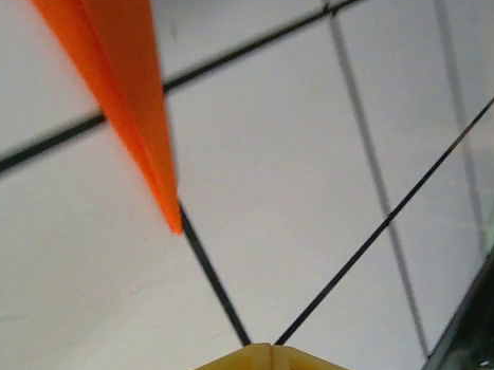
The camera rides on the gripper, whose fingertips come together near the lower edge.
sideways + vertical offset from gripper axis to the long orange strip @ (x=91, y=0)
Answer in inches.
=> 1.7in to the left, 2.9in up
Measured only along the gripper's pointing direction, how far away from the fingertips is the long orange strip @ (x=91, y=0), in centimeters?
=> around 4.8cm
